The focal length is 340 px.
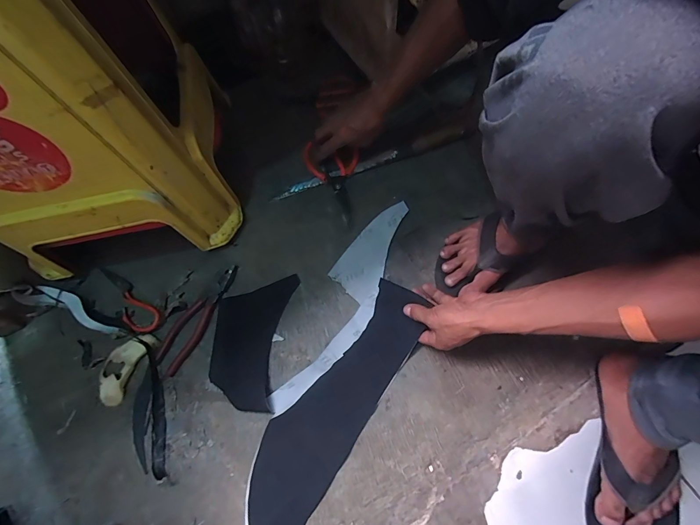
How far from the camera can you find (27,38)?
28.5 cm

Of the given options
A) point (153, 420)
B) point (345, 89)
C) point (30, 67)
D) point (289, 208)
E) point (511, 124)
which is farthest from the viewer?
point (345, 89)

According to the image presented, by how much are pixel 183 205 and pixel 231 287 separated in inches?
6.21

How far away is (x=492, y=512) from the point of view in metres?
0.47

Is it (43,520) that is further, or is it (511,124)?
(43,520)

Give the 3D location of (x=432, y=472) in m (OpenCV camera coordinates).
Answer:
(0.119, 0.305, 0.492)

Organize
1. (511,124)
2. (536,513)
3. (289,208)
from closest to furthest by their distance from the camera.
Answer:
(511,124), (536,513), (289,208)

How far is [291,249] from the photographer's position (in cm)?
61.1

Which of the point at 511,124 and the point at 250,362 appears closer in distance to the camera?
the point at 511,124

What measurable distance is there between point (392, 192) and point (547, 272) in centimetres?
30.1

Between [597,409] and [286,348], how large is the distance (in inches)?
18.92

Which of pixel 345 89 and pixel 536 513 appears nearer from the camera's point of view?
pixel 536 513

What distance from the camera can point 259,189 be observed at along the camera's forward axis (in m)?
0.65

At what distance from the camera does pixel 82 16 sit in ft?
1.05

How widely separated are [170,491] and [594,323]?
59.2 cm

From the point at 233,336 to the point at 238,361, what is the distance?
4.0cm

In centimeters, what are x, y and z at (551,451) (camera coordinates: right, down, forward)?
(28.9, 27.1, 48.7)

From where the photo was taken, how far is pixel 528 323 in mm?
398

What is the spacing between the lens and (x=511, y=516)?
46.0 cm

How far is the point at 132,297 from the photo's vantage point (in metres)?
0.57

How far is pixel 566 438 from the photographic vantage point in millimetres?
494

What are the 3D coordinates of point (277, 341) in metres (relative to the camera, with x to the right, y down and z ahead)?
(-0.117, 0.129, 0.553)

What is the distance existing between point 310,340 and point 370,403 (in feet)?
0.44
